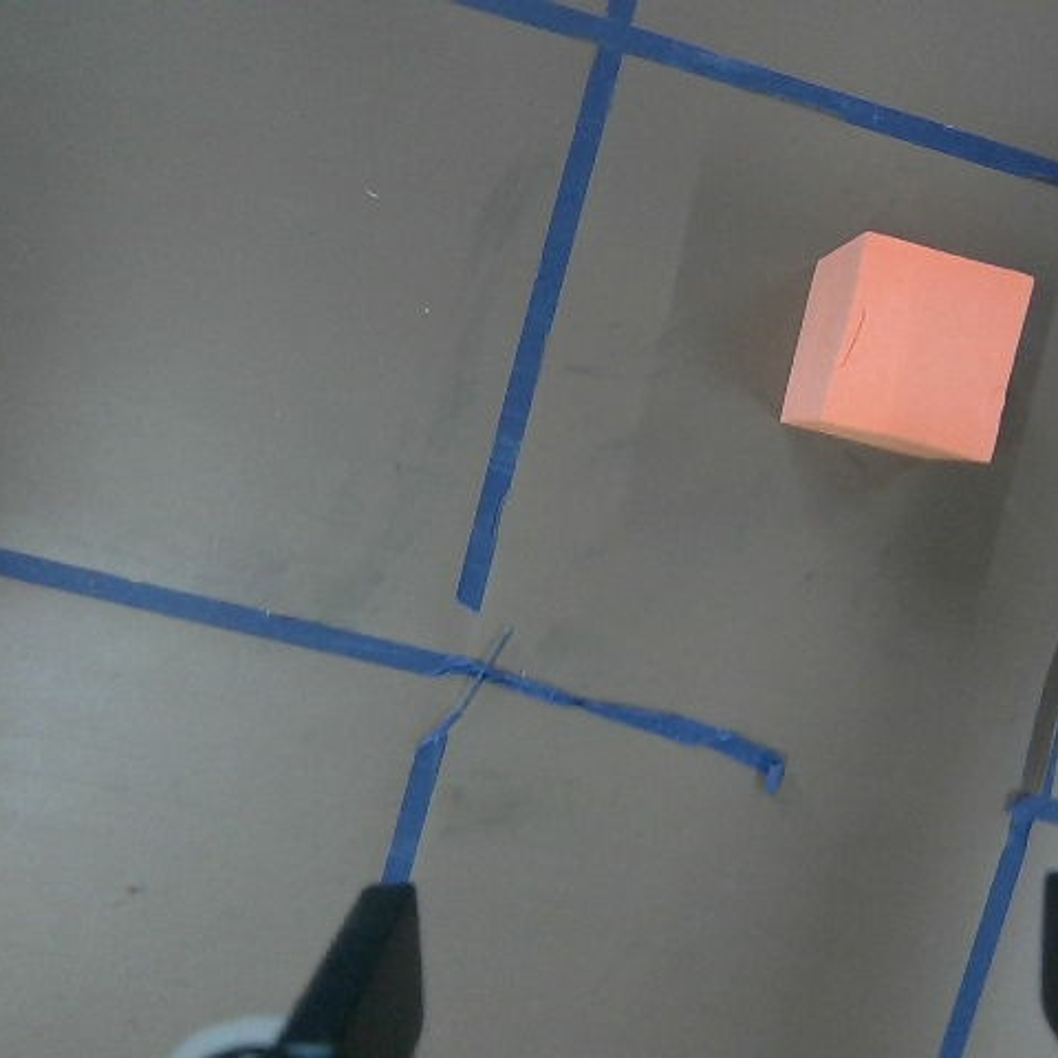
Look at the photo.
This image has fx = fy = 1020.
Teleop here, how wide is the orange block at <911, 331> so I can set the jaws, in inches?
About 3.1 inches.
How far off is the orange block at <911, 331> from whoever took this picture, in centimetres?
About 33.0 centimetres.
